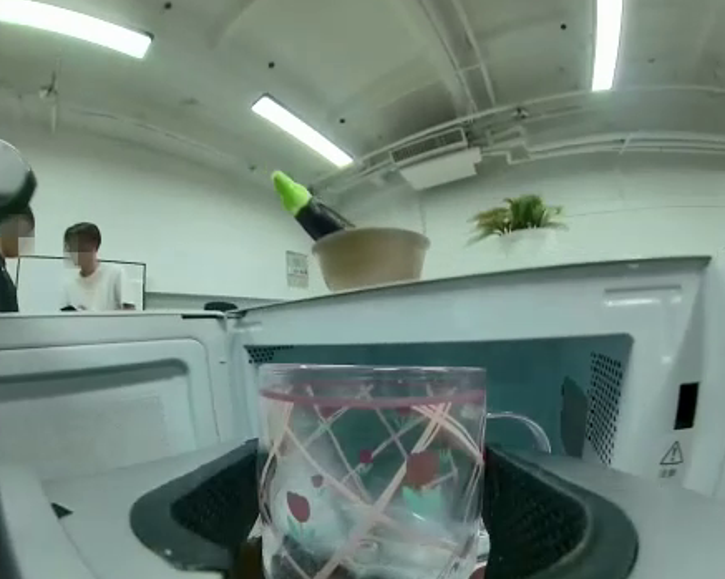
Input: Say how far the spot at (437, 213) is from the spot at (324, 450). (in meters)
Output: It's about 3.651m.
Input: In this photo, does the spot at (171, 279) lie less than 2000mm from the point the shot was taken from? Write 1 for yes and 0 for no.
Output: 0
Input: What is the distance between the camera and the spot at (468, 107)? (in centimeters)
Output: I'd say 239.1cm.
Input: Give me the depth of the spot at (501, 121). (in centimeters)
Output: The camera is 242.4cm from the spot at (501, 121).
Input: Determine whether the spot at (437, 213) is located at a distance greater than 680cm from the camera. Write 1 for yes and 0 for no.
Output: 0
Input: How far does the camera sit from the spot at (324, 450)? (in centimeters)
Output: The spot at (324, 450) sits about 6.2cm away.
